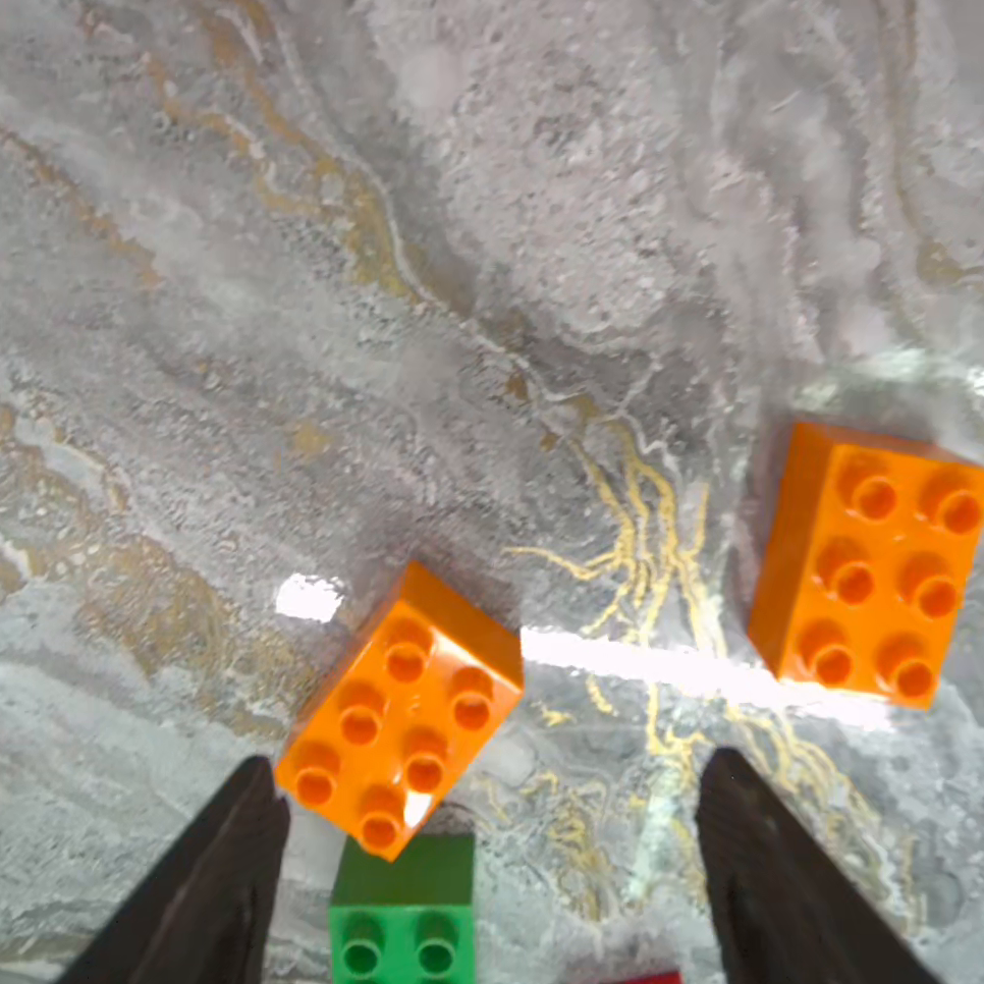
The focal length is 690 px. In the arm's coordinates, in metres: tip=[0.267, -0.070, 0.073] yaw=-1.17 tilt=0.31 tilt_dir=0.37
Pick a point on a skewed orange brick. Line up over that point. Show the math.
Skewed orange brick: at (399, 711)
Going straight down, the gripper lands at: (492, 587)
Offset right in the picture ≈ -0.019 m
Offset up in the picture ≈ -0.017 m
Picture right, in the arm's axes = (cos(yaw), sin(yaw)) = (cos(-1.17), sin(-1.17)) = (0.390, -0.921)
Picture up, in the arm's axes = (-sin(yaw), cos(yaw)) = (0.921, 0.390)
Move = offset right × picture right + offset up × picture up = -0.019 × (0.390, -0.921) + (-0.017) × (0.921, 0.390) = (-0.023, 0.011) m
New position = tip + move = (0.267, -0.070) + (-0.023, 0.011) = (0.244, -0.059) m
Distance to move = √((-0.023)² + 0.011²) = 0.025 m
Lined up before moving (within 0.02 m)? 0.025 ≥ 0.02, so no
